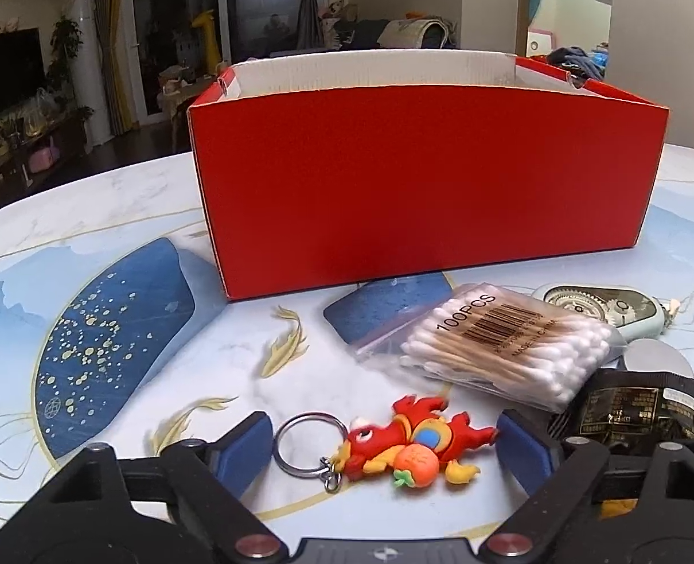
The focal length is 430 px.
The camera is separated from the marble-patterned round table at [102, 233] by 32.6 cm.
The camera is separated from pixel [324, 82] by 35.4 cm.
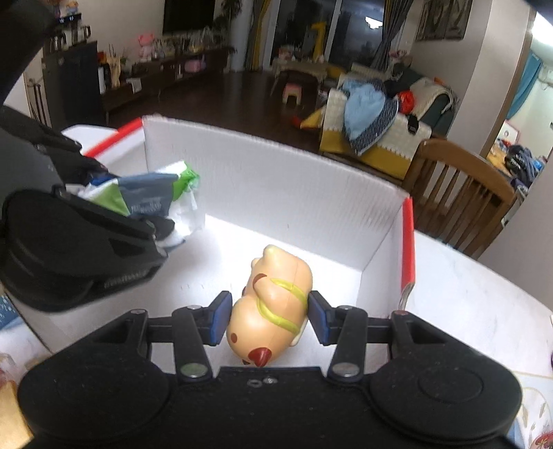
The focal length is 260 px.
The camera is separated from the tan toy animal at [273, 304] by 12.8 cm.
The camera is separated from pixel [191, 41] by 270.0 cm.
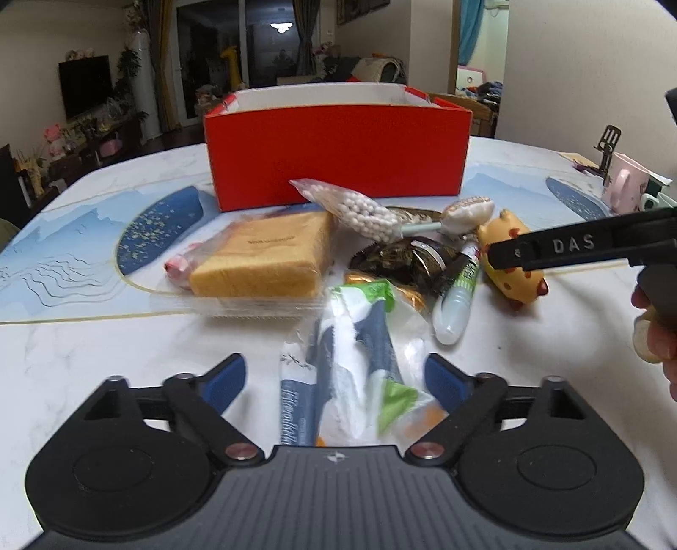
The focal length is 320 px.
The camera is separated from the snack bag at [355, 368] by 12.7 cm.
The camera is separated from pixel [185, 265] by 21.4 cm.
